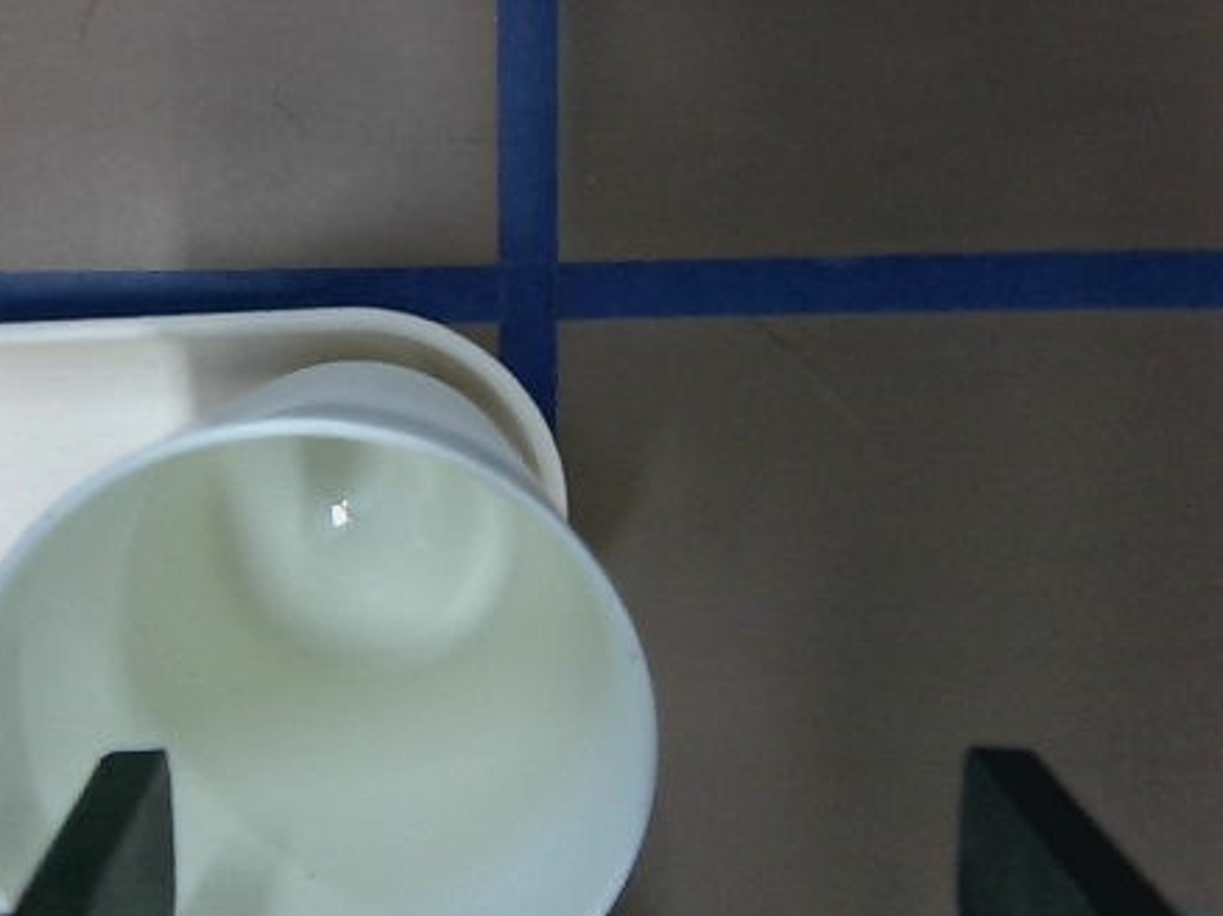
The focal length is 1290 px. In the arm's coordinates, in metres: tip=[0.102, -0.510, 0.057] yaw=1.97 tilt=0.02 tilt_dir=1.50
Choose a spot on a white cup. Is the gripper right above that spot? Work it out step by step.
White cup: pixel (325, 599)
Where the gripper would land: (579, 776)
Offset right in the picture ≈ -0.038 m
Offset up in the picture ≈ 0.000 m
Picture right, in the arm's axes = (cos(yaw), sin(yaw)) = (cos(1.97), sin(1.97)) = (-0.389, 0.921)
Picture up, in the arm's axes = (-sin(yaw), cos(yaw)) = (-0.921, -0.389)
Move = offset right × picture right + offset up × picture up = -0.038 × (-0.389, 0.921) + 0.000 × (-0.921, -0.389) = (0.015, -0.035) m
Target = tip + move = (0.102, -0.510) + (0.015, -0.035) = (0.117, -0.545) m
Length of the move = √(0.015² + (-0.035)²) = 0.038 m
Lined up (within 0.02 m)? 0.038 ≥ 0.02, so no
